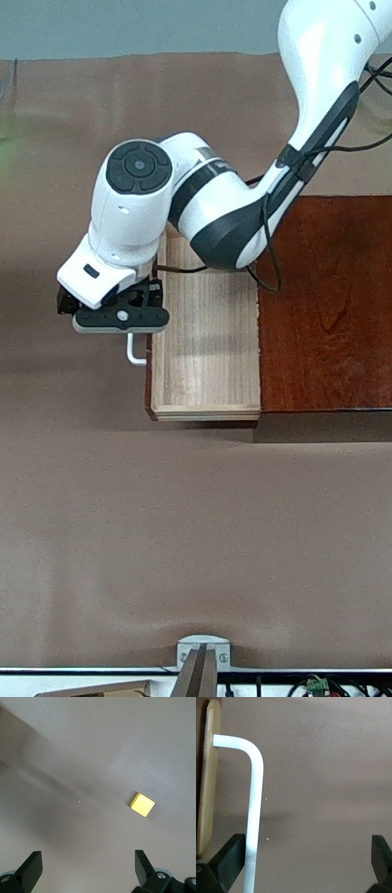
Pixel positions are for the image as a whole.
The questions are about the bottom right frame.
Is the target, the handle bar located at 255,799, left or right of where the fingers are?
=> left
